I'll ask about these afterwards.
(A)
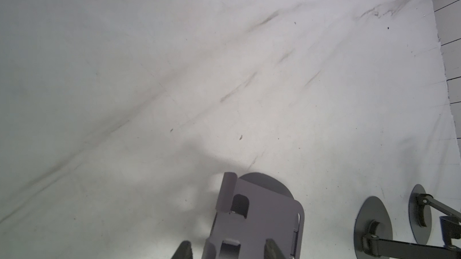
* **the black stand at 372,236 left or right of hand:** right
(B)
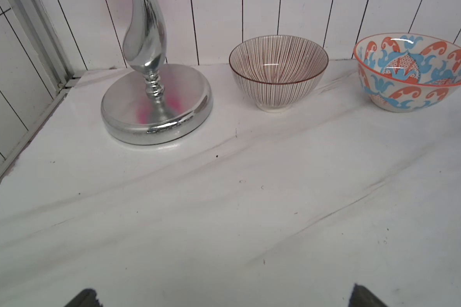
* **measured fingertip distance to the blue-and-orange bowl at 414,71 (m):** 0.38
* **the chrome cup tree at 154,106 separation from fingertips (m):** 0.26
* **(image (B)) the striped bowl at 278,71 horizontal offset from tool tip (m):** right: 0.09
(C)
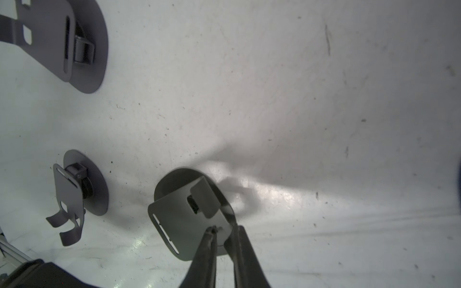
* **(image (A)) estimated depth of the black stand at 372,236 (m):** 0.21
